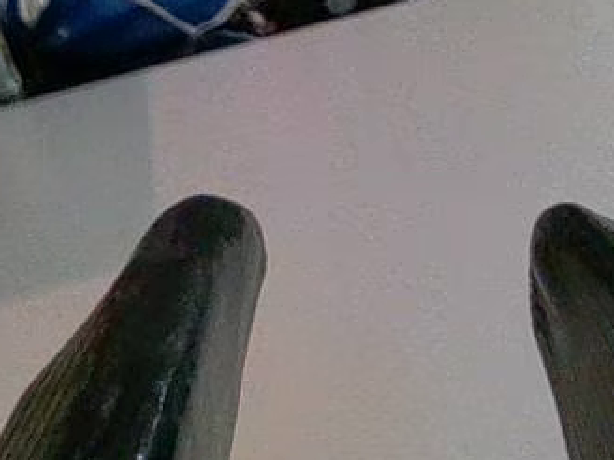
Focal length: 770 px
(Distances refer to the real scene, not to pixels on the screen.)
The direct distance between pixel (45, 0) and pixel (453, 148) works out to 49 centimetres.
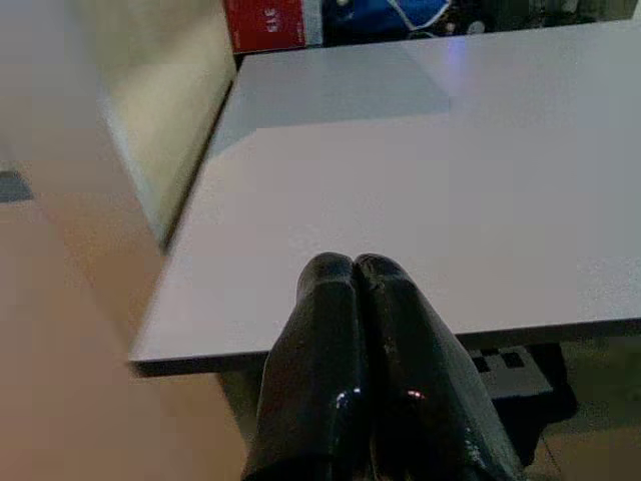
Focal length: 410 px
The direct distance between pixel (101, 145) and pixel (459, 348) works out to 32 centimetres.
